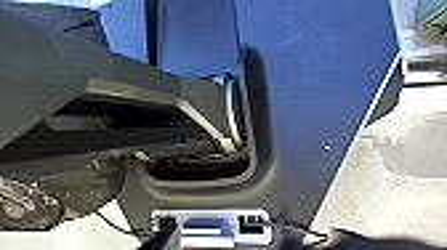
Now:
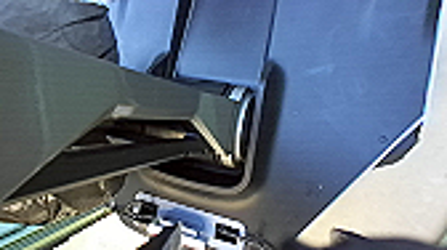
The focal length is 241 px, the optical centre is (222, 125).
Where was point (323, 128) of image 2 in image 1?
[311, 92]
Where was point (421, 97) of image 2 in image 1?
[391, 34]
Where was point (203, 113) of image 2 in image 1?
[187, 94]
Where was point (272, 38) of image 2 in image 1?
[239, 26]
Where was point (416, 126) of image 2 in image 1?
[396, 61]
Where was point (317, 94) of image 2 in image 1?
[295, 62]
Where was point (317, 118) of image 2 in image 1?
[303, 83]
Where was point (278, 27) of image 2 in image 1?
[241, 15]
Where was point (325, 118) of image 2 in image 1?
[310, 81]
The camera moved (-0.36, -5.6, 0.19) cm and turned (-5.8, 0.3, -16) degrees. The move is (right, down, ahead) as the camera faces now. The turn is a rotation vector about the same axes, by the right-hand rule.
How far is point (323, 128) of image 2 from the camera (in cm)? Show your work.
Same point in image 1: (311, 92)
Lens distortion: small
With the camera's turn undone = (311, 92) rotated by (5.8, -0.3, 16) degrees = (320, 93)
Parallax in y = 93 - 128 = -35 px
Pixels from centre = 93 - 125 = -32 px
Depth = (focal length · move down - pixels from centre · move ahead) / parallax = (241 · (-5.6) - (-32) · 0.19) / (-35) = (-1349.6 - (-6.08)) / (-35) = -1343.52 / (-35) = 38.4 cm
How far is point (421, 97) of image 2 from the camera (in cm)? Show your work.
Same point in image 1: (391, 34)
Lens distortion: small
With the camera's turn undone = (391, 34) rotated by (5.8, -0.3, 16) degrees = (417, 58)
Parallax in y = 58 - 97 = -39 px
Pixels from centre = 58 - 125 = -67 px
Depth = (focal length · move down - pixels from centre · move ahead) / parallax = (241 · (-5.6) - (-67) · 0.19) / (-39) = (-1349.6 - (-12.73)) / (-39) = -1336.87 / (-39) = 34.3 cm
